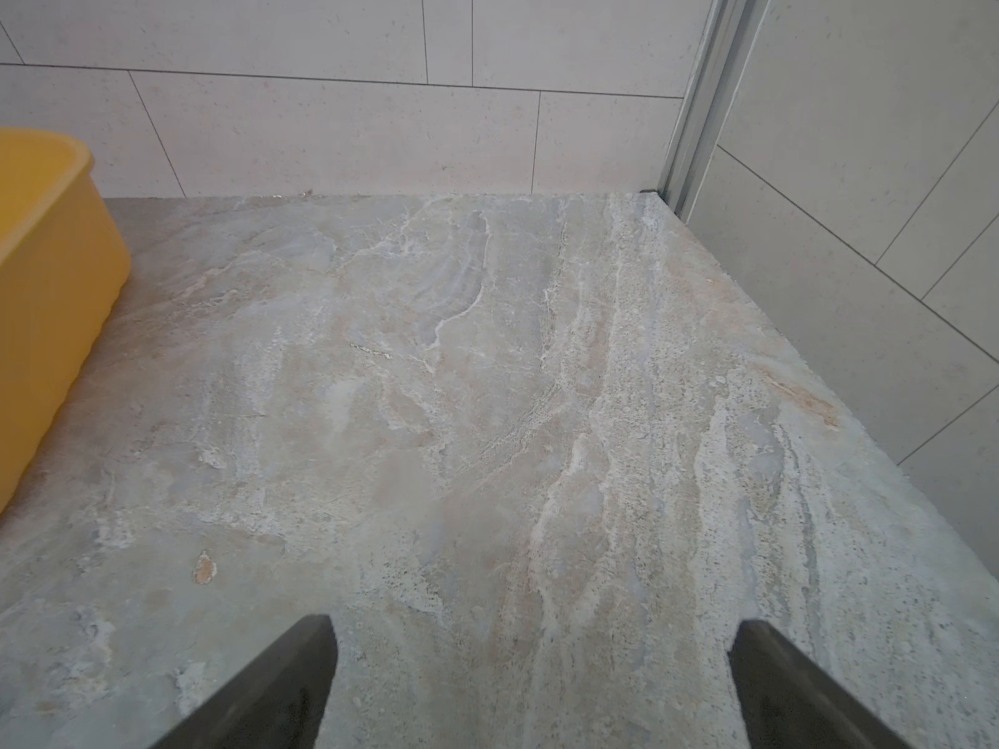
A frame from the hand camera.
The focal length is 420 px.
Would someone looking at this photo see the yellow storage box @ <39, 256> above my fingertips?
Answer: yes
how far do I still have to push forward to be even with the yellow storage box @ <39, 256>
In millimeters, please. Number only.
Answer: 132
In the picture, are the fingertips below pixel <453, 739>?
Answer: no
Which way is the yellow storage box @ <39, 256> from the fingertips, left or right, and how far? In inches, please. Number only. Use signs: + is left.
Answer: 8.9
